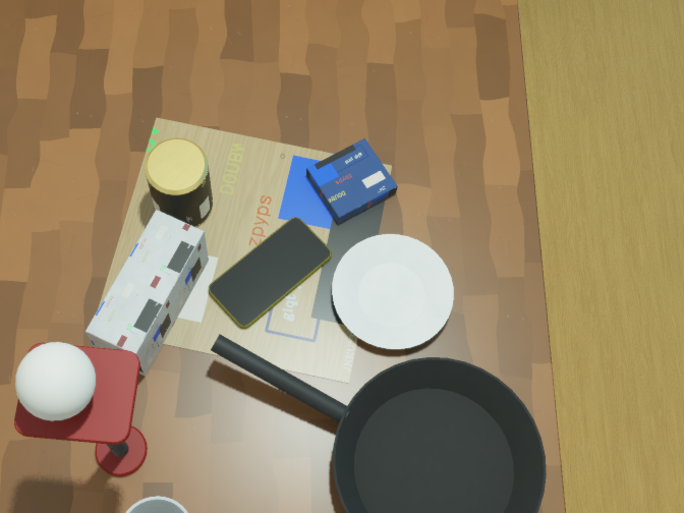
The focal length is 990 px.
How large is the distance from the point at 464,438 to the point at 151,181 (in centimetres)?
47.2

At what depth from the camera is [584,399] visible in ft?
6.93

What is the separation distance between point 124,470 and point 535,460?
466 mm

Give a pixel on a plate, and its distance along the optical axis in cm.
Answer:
[393,291], 122.5 cm

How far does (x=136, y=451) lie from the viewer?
113.0cm

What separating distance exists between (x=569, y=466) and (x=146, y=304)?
1234mm

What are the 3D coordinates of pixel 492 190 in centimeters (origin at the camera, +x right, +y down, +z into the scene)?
(19.4, -8.5, 129.1)

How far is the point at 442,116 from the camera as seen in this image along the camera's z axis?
132.7cm

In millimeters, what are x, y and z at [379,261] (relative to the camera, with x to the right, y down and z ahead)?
(46, 6, 1236)

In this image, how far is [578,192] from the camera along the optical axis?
7.512 feet

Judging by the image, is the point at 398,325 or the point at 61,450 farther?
the point at 398,325

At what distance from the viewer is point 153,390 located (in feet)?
3.82

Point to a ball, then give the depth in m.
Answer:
[55, 381], 0.811 m

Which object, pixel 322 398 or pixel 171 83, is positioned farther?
pixel 171 83

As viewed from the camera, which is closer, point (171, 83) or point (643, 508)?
point (171, 83)

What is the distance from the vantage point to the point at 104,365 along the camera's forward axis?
0.89 m

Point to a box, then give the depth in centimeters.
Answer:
(351, 180), 125.7 centimeters

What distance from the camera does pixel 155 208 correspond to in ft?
4.01

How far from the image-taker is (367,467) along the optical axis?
114.5 cm

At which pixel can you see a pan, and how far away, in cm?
(423, 438), 116.2 cm

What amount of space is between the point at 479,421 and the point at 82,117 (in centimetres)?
63.8
